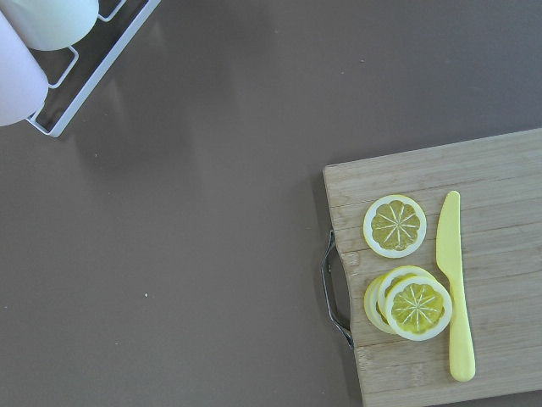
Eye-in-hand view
The distance between the lens and point column 312, row 110 is 39.7 cm.
The z-distance from the camera to point column 254, row 38 is 40.2 cm.
Going straight from point column 254, row 38 to point column 312, row 110 covers 9.5 cm.
Point column 526, row 310 and point column 399, row 381 sit about 13.4 cm from each other.
Along the camera's viewing axis, point column 279, row 314 is 39.4 cm out.
Point column 399, row 381 appears at a camera distance of 36.9 cm.
The range from the camera to point column 453, row 378 is 36.5 cm.
In this image, the depth of point column 15, row 269 is roughly 41.4 cm.
